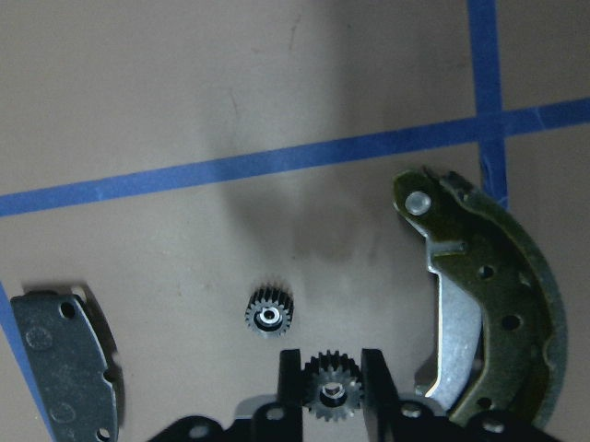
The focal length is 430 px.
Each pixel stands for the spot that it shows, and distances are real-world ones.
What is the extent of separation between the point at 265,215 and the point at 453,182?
80 mm

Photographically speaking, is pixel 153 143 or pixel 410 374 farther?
pixel 410 374

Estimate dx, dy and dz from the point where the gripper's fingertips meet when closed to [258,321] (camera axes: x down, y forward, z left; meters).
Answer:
(-0.011, 0.039, 0.031)

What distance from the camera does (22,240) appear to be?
0.670 ft

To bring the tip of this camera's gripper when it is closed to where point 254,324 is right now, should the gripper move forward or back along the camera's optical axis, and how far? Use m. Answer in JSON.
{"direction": "forward", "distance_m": 0.035}

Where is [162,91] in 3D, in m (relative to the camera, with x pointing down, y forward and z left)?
(-0.054, 0.177, 0.056)

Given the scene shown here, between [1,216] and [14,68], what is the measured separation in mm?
69

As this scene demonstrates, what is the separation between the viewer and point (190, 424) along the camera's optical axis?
107mm

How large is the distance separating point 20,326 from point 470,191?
21.4cm

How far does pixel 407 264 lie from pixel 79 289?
0.158 metres

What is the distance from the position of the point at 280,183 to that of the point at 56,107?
0.332 feet

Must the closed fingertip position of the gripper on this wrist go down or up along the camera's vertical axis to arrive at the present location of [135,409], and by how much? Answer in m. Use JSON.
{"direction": "down", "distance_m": 0.044}

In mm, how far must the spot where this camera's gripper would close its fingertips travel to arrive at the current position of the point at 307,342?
50

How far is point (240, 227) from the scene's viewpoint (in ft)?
0.636

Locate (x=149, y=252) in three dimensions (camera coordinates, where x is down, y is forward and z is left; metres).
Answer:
(0.014, 0.201, 0.069)

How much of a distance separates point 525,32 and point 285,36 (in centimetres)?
9.1

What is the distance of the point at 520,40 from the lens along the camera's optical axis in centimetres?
16.1

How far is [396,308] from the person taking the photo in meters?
0.200

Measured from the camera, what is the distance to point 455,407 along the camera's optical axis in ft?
0.641

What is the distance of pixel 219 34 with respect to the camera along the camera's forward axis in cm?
16.9

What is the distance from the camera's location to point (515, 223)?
0.151 metres

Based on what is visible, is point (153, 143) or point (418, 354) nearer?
point (153, 143)

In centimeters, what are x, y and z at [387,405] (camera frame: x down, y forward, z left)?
(5.0, 11.6, -2.4)

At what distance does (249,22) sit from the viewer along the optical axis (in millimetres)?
167
